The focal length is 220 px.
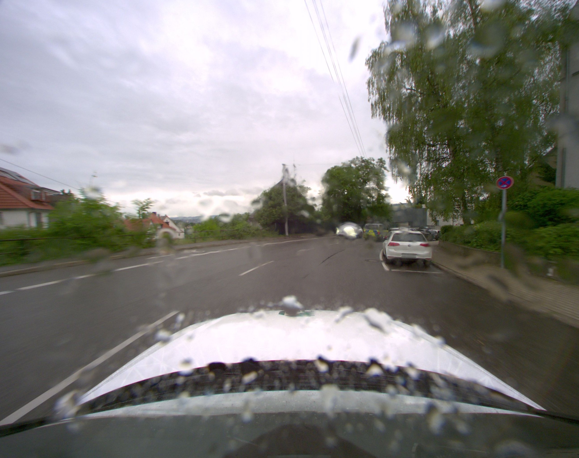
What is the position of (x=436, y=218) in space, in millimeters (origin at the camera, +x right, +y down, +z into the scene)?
(11779, -754, 17895)

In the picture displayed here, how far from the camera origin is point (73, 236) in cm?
909

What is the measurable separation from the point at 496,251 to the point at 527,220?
3488 millimetres

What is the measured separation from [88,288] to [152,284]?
1.32 metres

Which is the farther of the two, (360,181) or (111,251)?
(360,181)

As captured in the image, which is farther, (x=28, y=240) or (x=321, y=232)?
(x=321, y=232)

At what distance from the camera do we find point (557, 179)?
1157cm

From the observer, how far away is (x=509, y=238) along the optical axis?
23.8 feet

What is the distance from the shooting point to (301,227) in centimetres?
3007

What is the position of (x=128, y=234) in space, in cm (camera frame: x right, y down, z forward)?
(-938, 41, 1232)

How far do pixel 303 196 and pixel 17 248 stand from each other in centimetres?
2387

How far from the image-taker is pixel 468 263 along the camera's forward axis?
8.36 meters

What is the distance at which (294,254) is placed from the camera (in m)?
11.9

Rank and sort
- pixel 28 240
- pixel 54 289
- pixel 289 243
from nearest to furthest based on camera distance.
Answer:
pixel 54 289, pixel 28 240, pixel 289 243

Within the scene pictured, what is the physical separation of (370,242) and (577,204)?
15.9m

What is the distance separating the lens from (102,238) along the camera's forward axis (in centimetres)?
1001

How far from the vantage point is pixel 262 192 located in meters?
29.3

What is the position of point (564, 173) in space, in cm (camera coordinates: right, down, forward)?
(1411, -276, 1127)

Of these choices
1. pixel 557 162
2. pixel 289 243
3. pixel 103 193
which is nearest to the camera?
pixel 103 193

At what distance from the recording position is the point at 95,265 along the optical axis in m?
7.85

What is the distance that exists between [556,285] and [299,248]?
455 inches

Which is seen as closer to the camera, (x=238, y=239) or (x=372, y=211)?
(x=238, y=239)

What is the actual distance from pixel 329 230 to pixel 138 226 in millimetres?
27135
